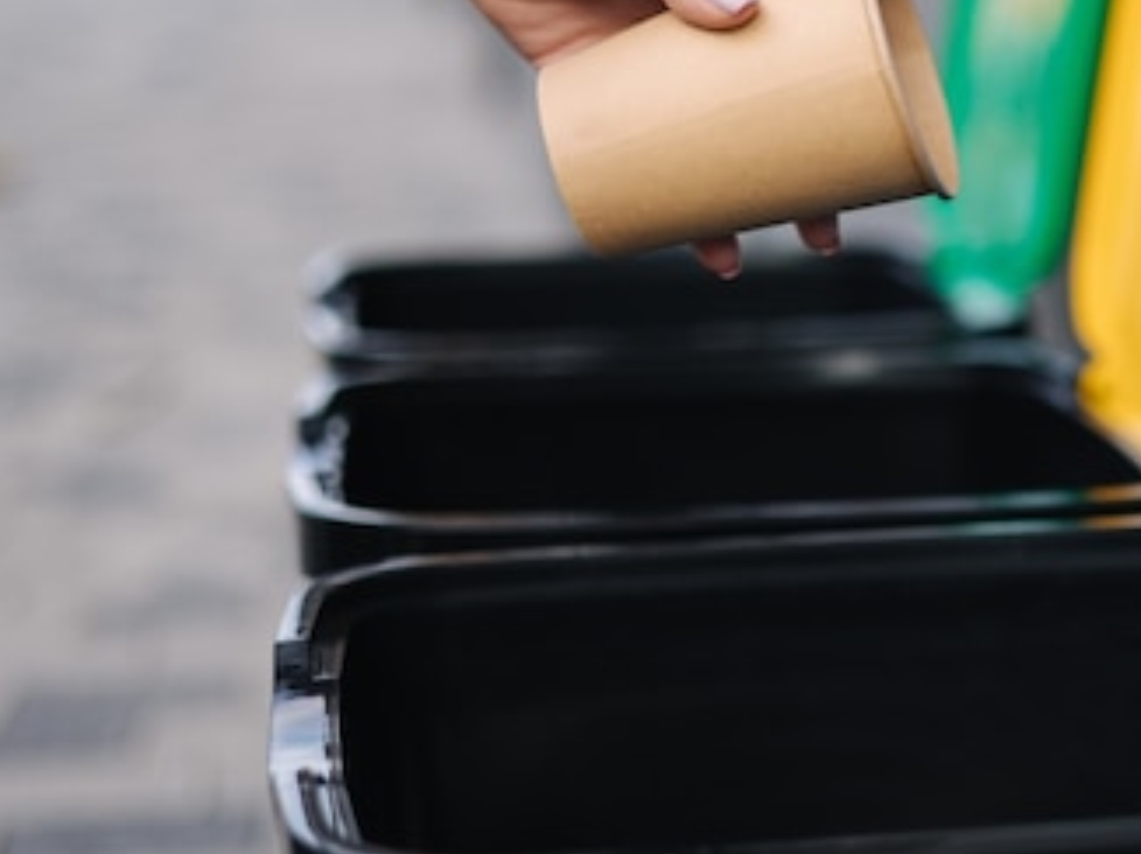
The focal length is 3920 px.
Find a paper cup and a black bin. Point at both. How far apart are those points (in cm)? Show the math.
Paper cup: at (754, 106), depth ≈ 106.3 cm
Black bin: at (715, 449), depth ≈ 156.6 cm
Difference in the image plane ≈ 10.5 cm
Depth difference = 156.6 − 106.3 = 50.3 cm
Straight-line distance = √(difference in the image plane² + depth difference²) = √(10.5² + 50.3²) = 51.4 cm
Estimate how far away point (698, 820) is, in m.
1.231
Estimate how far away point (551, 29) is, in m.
1.163
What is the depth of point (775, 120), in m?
1.062
